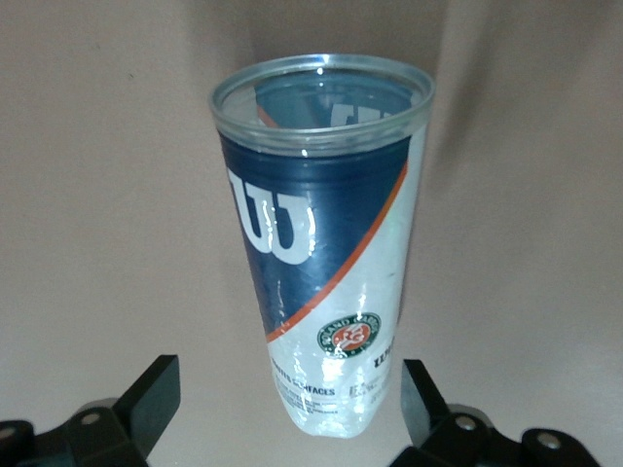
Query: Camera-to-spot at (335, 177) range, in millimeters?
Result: 110
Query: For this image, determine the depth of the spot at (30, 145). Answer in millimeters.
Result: 196
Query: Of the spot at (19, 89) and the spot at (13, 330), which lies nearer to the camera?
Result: spot at (19, 89)
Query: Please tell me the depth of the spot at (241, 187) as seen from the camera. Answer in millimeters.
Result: 123
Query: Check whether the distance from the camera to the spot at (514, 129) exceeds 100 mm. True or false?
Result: true
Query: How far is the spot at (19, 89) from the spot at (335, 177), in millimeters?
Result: 169
